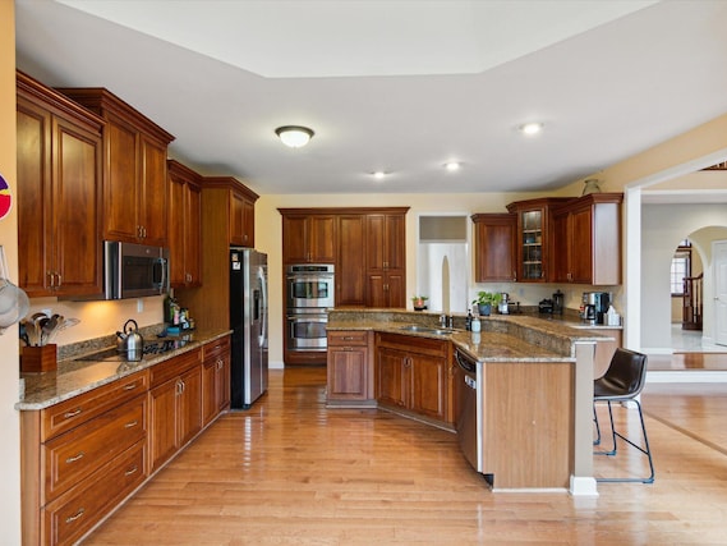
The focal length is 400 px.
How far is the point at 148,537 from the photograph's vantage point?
7.23ft

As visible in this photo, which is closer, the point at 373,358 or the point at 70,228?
the point at 70,228

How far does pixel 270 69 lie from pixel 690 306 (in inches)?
463

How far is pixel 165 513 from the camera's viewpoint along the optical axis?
2.43 meters

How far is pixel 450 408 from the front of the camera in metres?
3.59

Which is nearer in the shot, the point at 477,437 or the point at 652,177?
the point at 477,437

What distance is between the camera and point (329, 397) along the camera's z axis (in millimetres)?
4335

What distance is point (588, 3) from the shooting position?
204 cm

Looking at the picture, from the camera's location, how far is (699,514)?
2413 millimetres

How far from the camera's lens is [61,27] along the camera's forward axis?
6.70ft

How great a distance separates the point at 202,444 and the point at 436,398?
2.07 m

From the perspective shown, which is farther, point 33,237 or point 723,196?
point 723,196

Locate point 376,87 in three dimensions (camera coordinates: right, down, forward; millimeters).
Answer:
(86, -1236, 2692)

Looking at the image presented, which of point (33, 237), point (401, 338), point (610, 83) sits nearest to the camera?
point (33, 237)

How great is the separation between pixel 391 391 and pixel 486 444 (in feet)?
5.04

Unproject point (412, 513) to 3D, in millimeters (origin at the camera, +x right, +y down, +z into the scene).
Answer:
(292, 1443, 2422)

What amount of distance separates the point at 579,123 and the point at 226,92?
110 inches

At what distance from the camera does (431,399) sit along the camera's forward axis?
3729 millimetres

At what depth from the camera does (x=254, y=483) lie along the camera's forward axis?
277 cm

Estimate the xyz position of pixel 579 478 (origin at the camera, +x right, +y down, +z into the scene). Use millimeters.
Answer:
(1403, 1337, 2621)

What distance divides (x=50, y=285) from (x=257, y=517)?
176cm

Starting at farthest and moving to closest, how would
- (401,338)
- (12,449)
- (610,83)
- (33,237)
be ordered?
1. (401,338)
2. (610,83)
3. (33,237)
4. (12,449)

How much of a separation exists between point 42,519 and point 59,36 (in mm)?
2390
